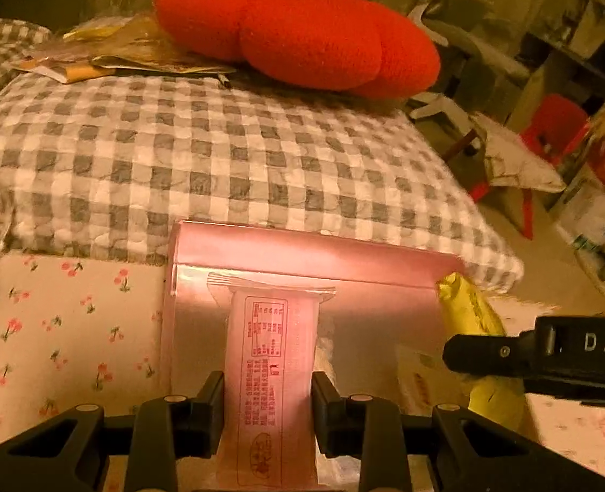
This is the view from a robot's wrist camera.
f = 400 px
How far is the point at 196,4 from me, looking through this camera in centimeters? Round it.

34 centimeters, roughly.

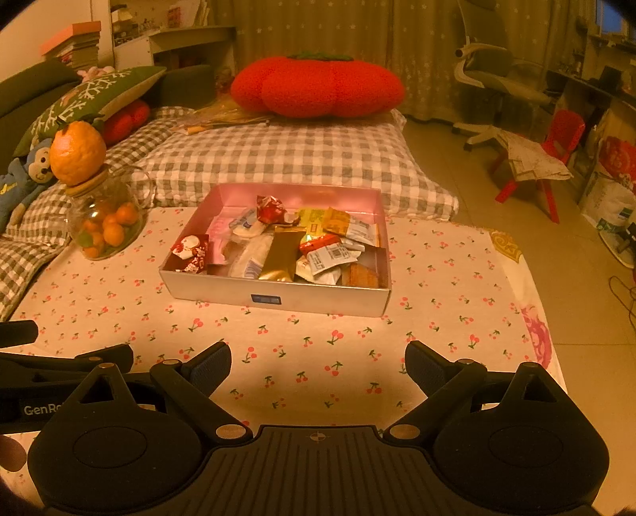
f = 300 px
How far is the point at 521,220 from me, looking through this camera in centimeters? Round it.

102 centimeters, roughly.

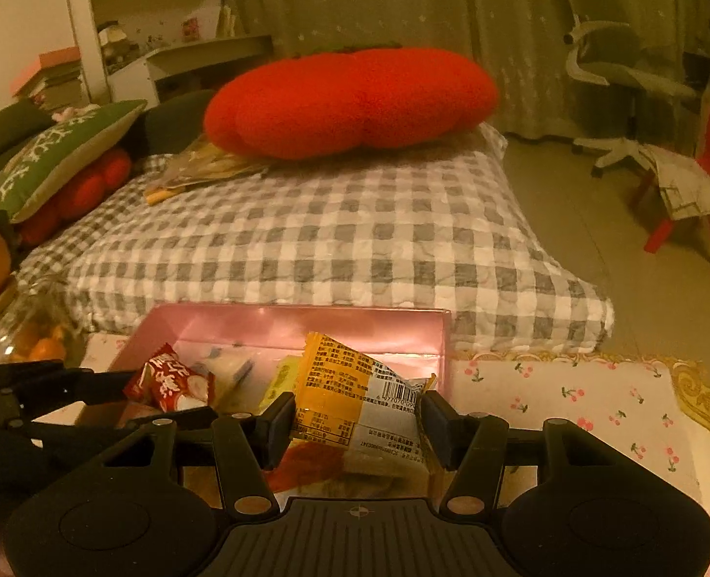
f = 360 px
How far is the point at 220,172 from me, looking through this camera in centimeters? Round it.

45 centimeters, roughly.

